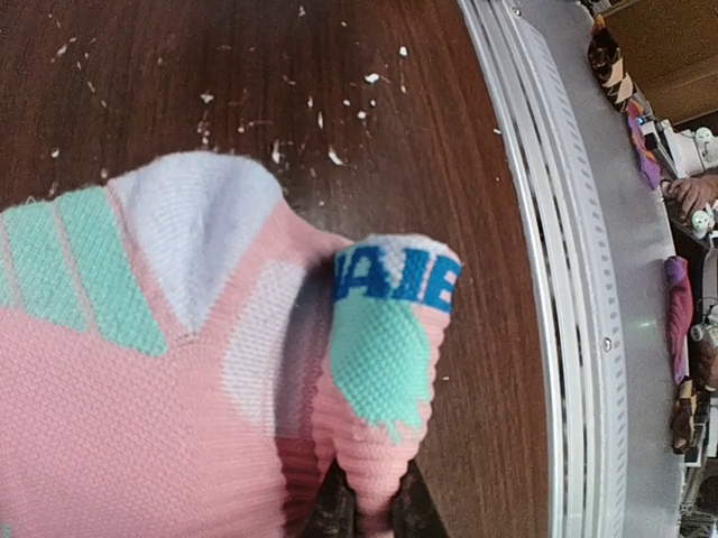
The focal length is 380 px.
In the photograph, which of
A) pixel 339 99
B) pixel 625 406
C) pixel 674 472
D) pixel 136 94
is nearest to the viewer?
pixel 136 94

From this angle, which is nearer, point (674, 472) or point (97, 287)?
point (97, 287)

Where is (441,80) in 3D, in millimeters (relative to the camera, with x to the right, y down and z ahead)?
(36, -99, 167)

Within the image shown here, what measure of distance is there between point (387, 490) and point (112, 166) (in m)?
0.103

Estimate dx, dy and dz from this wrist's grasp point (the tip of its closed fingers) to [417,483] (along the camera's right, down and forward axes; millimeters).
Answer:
(10, -7, -16)

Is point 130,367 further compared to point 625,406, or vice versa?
point 625,406

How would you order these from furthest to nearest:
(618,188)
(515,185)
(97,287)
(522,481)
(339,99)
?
1. (618,188)
2. (515,185)
3. (522,481)
4. (339,99)
5. (97,287)

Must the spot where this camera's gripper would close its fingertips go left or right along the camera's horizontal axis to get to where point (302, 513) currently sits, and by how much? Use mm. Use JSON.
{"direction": "left", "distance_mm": 18}

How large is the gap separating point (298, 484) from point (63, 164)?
100mm

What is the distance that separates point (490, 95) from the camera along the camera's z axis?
0.193 m

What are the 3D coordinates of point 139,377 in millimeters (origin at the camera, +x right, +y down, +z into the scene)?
(-46, 20, 65)

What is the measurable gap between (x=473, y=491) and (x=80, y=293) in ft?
0.494

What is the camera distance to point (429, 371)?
8.1 cm

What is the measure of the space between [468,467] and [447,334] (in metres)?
0.056

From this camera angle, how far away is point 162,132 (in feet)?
0.288

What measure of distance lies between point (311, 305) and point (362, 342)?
1.9 centimetres

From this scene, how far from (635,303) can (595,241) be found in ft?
0.339

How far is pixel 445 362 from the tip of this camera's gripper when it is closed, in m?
0.055

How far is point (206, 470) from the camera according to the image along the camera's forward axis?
69mm

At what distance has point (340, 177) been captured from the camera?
121mm

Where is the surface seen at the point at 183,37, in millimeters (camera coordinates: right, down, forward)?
(-59, -78, 94)

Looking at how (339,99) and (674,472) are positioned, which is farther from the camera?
(674,472)

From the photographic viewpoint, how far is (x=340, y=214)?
4.66 inches

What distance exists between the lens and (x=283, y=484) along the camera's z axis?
0.264 feet

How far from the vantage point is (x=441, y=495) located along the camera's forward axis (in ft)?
0.406

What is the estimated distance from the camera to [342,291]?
0.087m

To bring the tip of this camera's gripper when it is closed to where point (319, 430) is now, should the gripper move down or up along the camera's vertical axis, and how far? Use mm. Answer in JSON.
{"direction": "up", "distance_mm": 18}
